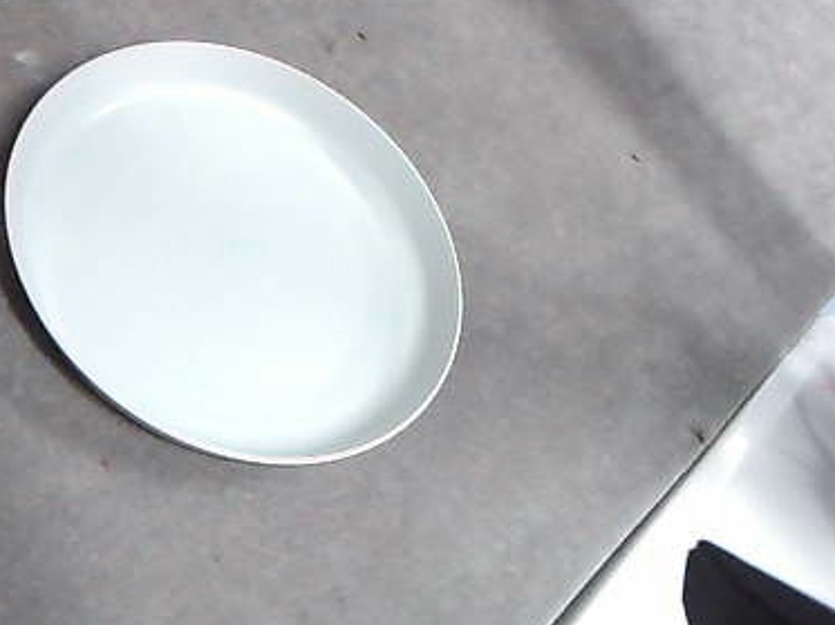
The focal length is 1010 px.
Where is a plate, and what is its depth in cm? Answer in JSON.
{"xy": [233, 252], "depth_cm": 40.4}
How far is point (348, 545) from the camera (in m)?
0.371
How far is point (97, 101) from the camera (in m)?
0.402
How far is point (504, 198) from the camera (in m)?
0.495
